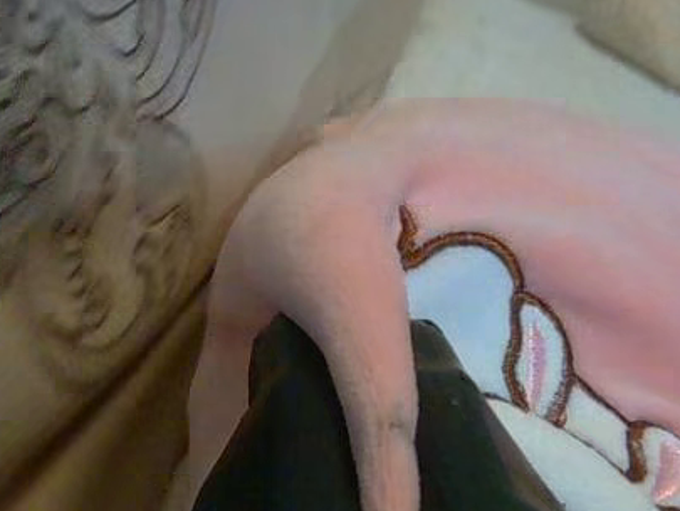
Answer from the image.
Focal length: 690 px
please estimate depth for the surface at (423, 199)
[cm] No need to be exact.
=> Maybe 12 cm.
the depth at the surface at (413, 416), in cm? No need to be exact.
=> It's 7 cm away.
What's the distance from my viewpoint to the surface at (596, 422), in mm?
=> Maybe 106 mm.
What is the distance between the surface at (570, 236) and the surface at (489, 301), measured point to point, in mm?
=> roughly 26 mm
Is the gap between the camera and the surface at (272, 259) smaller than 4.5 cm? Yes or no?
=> no
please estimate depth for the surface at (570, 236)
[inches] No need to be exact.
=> The surface at (570, 236) sits about 5 in away.
